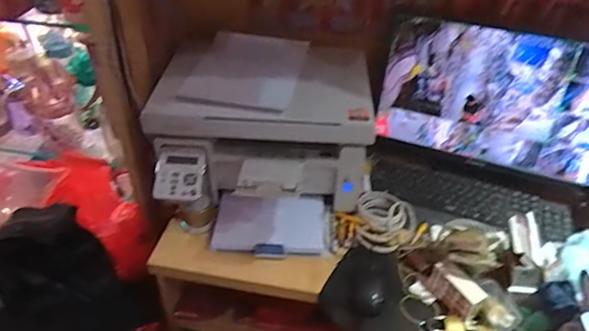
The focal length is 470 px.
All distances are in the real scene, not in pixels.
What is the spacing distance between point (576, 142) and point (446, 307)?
1.464 feet

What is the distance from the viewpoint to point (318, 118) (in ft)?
2.65

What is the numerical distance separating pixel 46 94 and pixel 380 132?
0.76m

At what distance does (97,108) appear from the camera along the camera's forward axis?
1069 millimetres

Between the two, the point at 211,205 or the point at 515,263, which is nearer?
the point at 515,263

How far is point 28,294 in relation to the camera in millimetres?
928

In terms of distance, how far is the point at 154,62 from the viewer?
1048mm

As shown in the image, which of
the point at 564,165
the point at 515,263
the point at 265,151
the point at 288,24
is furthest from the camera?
the point at 288,24

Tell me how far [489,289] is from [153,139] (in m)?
0.64

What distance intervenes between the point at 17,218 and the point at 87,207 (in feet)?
0.43

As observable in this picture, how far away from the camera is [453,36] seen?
95.4 centimetres

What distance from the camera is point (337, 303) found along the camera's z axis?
31.72 inches

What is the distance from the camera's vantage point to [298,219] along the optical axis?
0.92 m

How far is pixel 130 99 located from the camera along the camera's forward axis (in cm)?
103.9

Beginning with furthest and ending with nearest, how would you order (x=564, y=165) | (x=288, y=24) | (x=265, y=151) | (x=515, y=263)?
(x=288, y=24) > (x=564, y=165) > (x=265, y=151) > (x=515, y=263)

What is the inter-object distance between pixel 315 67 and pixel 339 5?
201 mm

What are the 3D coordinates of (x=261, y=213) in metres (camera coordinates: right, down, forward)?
(-0.064, 0.093, 0.906)

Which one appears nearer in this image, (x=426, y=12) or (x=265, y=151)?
(x=265, y=151)

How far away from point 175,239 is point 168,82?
11.61 inches

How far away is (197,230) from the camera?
90.2cm

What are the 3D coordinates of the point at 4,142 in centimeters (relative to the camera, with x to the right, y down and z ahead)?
(-71.1, -5.5, 115.8)

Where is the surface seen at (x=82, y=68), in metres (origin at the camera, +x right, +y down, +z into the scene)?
(-0.465, -0.212, 1.038)

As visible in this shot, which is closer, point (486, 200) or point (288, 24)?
point (486, 200)
